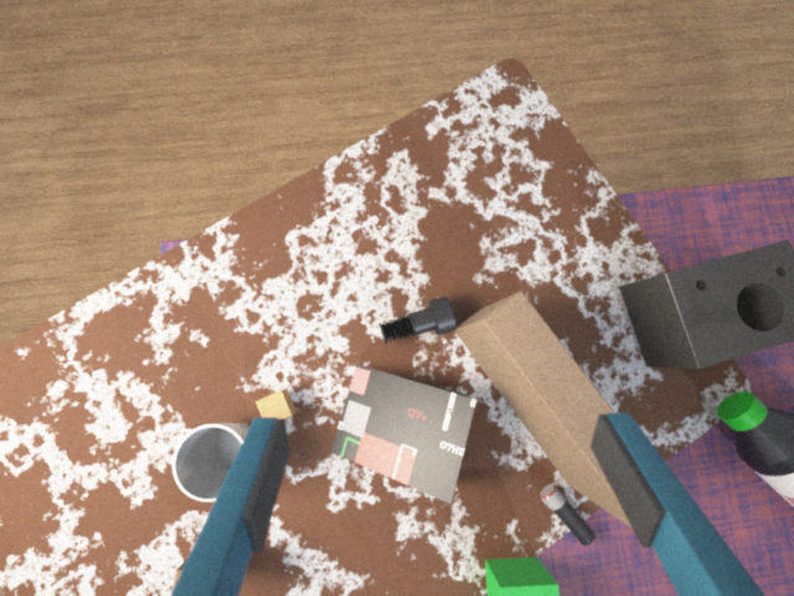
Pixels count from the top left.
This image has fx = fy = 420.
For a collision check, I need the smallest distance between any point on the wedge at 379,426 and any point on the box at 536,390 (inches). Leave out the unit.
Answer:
1.0
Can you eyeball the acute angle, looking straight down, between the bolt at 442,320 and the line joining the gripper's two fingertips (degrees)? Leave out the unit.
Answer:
16
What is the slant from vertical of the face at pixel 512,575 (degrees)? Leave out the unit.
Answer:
0
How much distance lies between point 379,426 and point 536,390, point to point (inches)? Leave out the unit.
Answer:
5.3
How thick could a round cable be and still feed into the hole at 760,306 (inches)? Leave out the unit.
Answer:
1.5
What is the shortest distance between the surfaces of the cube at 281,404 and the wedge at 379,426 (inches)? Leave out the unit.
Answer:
1.4
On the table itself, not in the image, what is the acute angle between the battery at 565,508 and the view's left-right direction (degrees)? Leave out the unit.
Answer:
50
